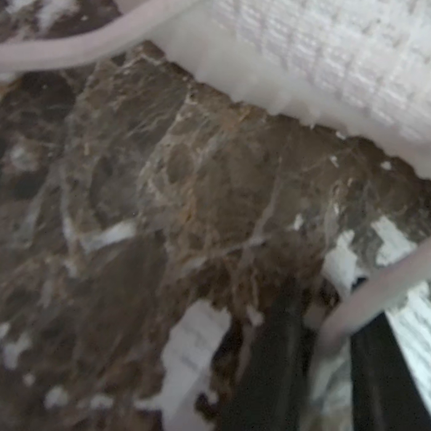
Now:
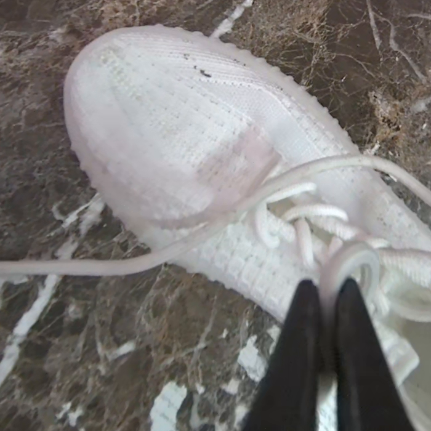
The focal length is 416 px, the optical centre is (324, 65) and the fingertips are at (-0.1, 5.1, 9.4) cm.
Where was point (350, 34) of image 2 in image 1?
out of view
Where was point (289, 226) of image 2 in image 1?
out of view
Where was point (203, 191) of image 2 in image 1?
out of view
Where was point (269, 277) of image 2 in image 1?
[418, 67]
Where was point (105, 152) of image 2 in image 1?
out of view
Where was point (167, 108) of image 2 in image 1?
out of view
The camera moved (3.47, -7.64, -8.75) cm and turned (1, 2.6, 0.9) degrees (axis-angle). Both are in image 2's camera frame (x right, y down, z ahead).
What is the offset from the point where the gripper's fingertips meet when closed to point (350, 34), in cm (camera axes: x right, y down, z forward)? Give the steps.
Match in image 1: out of view, so can't triangulate
Depth by eye ≈ 24.7 cm
Right of the camera ≈ 1.6 cm
Down from the camera ≈ -1.7 cm
Offset = (right, down, depth) - fingertips = (1.6, -1.7, 24.7) - (-0.1, 5.1, 9.4) = (1.7, -6.8, 15.3) cm
Is that point where the fingertips would close? no
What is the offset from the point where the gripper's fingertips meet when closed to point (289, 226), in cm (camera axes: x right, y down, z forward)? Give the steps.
Match in image 1: out of view, so can't triangulate
Depth by eye ≈ 16.0 cm
Right of the camera ≈ -1.4 cm
Down from the camera ≈ 5.8 cm
Offset = (right, down, depth) - fingertips = (-1.4, 5.8, 16.0) - (-0.1, 5.1, 9.4) = (-1.3, 0.7, 6.6) cm
Is that point where the fingertips would close? no
